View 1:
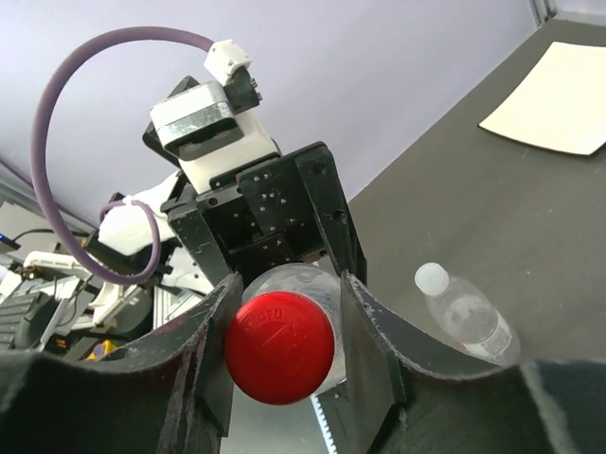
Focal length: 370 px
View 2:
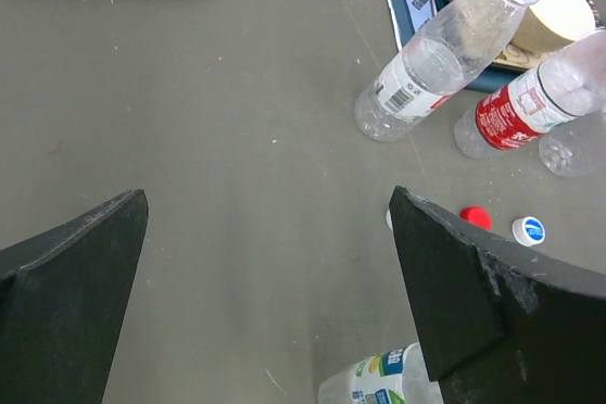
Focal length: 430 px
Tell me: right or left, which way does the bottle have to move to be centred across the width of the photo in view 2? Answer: left
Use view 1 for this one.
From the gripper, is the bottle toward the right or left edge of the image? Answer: right
